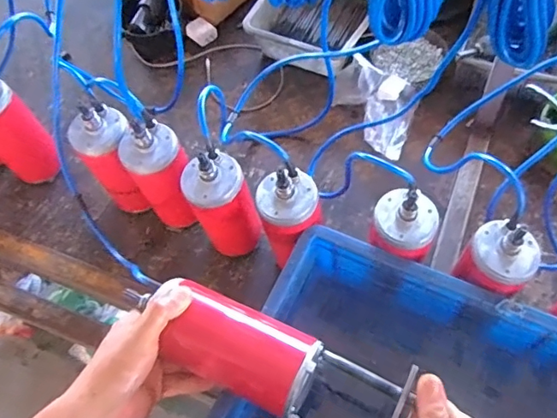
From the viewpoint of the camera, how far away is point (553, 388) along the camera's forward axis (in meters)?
0.77

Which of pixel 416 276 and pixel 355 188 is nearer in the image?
pixel 416 276

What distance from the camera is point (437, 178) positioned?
0.76m

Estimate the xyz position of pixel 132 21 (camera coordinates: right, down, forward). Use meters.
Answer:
(-0.259, -0.333, 0.900)

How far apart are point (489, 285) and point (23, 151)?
678mm

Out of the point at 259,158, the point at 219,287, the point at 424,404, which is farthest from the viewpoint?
the point at 259,158

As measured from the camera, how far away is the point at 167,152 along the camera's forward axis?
639mm

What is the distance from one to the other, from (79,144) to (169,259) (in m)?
0.21

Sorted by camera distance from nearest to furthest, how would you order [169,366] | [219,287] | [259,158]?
1. [169,366]
2. [219,287]
3. [259,158]

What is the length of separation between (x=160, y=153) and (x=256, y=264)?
21.1 centimetres

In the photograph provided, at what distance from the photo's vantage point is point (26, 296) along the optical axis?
29.45 inches

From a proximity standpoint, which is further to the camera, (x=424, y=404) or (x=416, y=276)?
(x=416, y=276)

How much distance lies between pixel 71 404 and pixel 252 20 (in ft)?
2.22

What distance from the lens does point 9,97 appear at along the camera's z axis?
0.71 m

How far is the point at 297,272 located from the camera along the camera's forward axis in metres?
0.57

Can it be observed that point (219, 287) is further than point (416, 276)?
Yes

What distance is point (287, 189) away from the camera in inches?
22.27

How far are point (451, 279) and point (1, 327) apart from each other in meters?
1.33

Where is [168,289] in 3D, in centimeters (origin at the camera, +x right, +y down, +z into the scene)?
(-10.4, 7.7, 48.7)

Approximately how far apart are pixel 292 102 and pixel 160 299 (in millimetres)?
507

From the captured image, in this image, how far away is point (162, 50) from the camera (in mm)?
932

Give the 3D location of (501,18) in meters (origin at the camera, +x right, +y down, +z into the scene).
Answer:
(0.203, -0.173, 0.428)

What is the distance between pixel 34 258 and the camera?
30.42 inches
